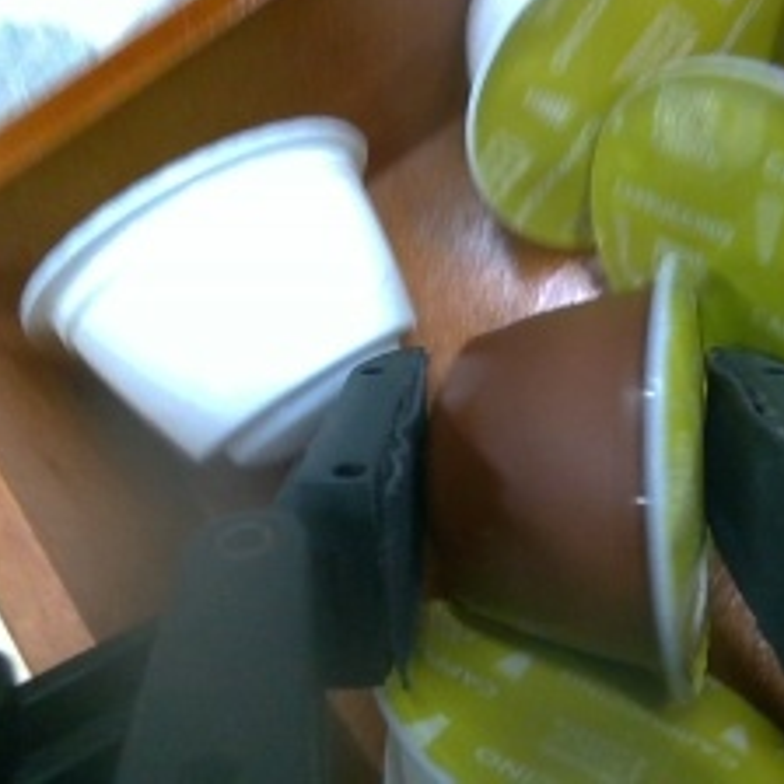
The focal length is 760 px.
(1) At which pixel can you see a white capsule, and how far away, in mm? If something is missing from the image, reply 'None'.
Solution: column 225, row 302, 91 mm
